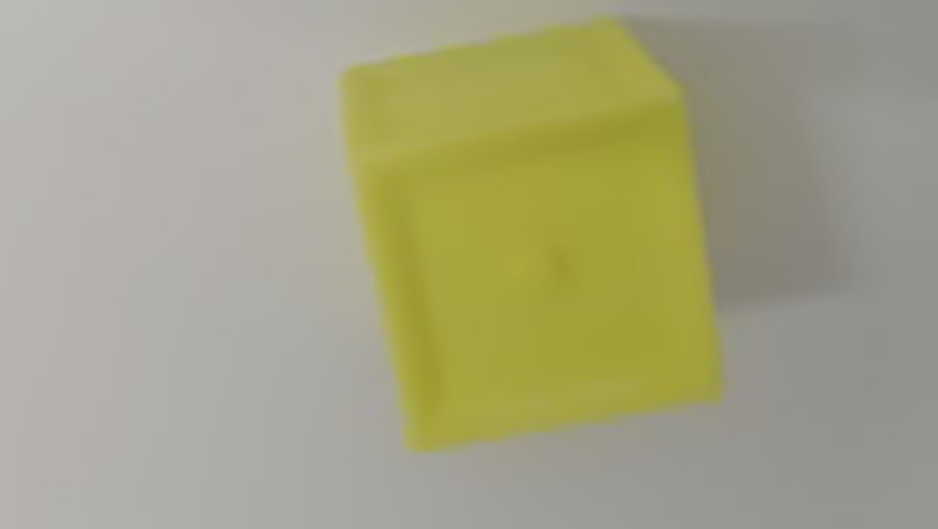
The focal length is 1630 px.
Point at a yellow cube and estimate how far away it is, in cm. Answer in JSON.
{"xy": [523, 166], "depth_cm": 26.4}
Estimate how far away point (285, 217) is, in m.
0.318
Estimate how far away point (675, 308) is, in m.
0.272
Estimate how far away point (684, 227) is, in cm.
26.8
